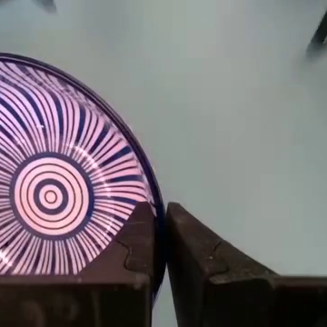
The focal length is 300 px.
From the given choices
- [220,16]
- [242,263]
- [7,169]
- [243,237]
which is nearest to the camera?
[242,263]

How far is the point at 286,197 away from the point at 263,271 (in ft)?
0.617

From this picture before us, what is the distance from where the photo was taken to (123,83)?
29.6cm

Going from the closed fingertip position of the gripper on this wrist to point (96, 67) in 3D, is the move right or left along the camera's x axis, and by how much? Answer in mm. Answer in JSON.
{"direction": "left", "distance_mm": 70}

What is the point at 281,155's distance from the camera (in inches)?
9.76

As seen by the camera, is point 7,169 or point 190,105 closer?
point 7,169

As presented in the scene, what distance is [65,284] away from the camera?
0.111ft

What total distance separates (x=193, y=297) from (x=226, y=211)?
0.554 ft

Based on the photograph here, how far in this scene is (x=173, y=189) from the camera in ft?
0.820

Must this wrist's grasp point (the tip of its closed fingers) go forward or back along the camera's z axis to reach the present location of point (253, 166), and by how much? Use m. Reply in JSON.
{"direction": "forward", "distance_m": 0.138}

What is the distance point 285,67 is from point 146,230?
243mm

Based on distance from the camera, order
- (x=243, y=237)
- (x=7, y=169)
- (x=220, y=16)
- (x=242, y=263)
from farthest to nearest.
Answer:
(x=220, y=16), (x=243, y=237), (x=7, y=169), (x=242, y=263)

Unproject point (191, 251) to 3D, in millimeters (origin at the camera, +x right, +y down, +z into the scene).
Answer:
(7, 22, 74)

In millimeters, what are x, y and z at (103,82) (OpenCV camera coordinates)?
(-63, -83, 298)

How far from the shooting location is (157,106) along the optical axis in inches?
11.00

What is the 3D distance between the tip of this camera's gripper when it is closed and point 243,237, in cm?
14.2

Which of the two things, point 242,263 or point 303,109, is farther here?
point 303,109

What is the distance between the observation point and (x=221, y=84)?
27.6 centimetres

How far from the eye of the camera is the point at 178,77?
286mm

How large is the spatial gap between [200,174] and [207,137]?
34 mm

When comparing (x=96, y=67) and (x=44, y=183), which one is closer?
(x=44, y=183)

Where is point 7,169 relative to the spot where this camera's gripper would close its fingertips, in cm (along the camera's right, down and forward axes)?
(-7.0, -1.6, 1.9)

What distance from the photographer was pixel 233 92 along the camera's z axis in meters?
0.272

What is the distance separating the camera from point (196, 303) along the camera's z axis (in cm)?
7.4

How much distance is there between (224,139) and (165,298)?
136 mm

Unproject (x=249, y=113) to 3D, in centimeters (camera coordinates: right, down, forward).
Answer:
(7.3, -4.2, 26.3)
